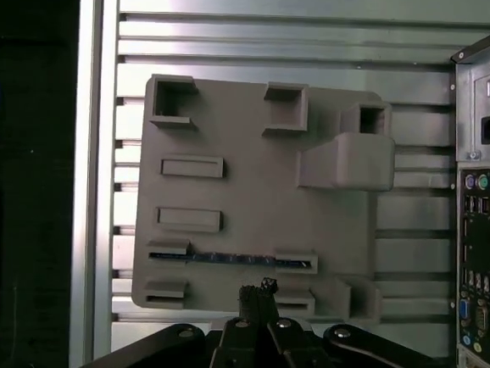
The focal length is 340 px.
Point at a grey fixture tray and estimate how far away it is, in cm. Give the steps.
Pixel: (262, 175)
Edges: (139, 190), (375, 206)
Span in pixels = sqrt((375 - 139)^2 + (206 - 190)^2) = 237 px
Physical span ≈ 21.5 cm
Depth = focal length * physical span / span in pixels = 340 * 21.5 / 237 = 30.8 cm
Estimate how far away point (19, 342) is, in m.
1.07
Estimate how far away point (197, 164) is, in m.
0.29
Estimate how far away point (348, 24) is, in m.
0.32
